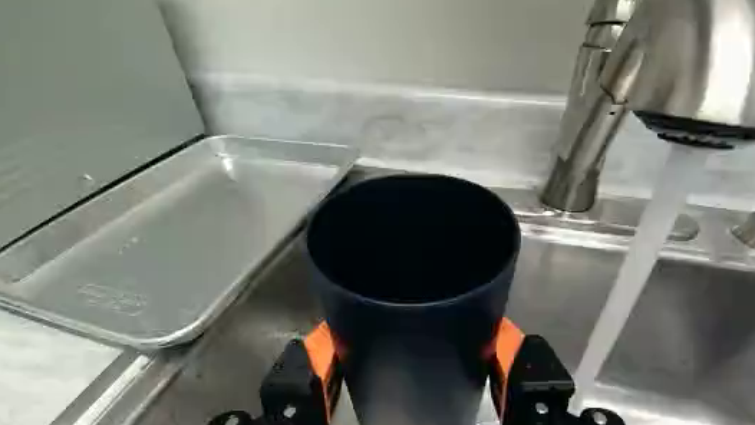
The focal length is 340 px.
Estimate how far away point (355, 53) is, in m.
0.430
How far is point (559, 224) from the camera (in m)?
0.355
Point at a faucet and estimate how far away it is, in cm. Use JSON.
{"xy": [693, 55], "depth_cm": 11.6}
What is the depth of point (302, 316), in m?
0.369
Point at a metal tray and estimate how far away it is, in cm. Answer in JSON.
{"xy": [135, 269], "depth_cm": 31.4}
